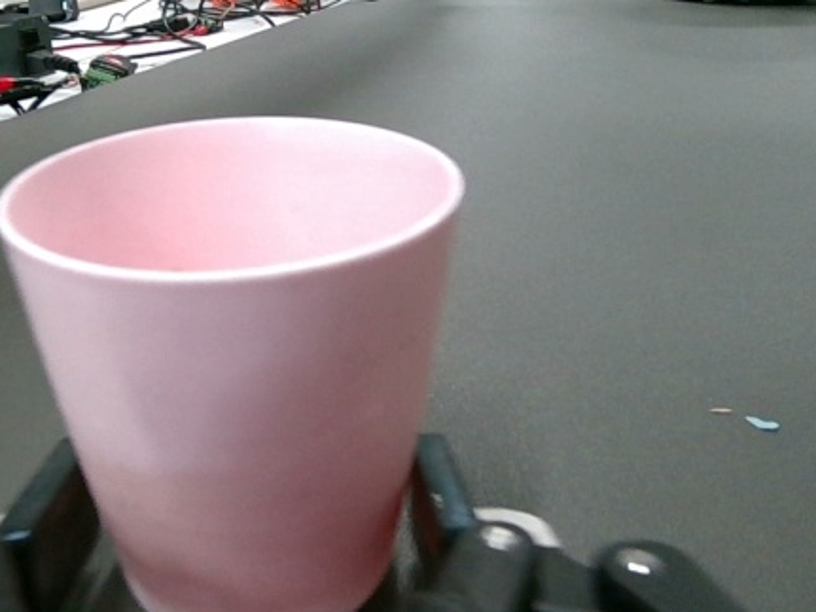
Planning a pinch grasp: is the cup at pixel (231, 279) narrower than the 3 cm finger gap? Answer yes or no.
No
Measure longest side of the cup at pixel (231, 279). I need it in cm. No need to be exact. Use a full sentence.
The estimate for the length of the cup at pixel (231, 279) is 10 cm.
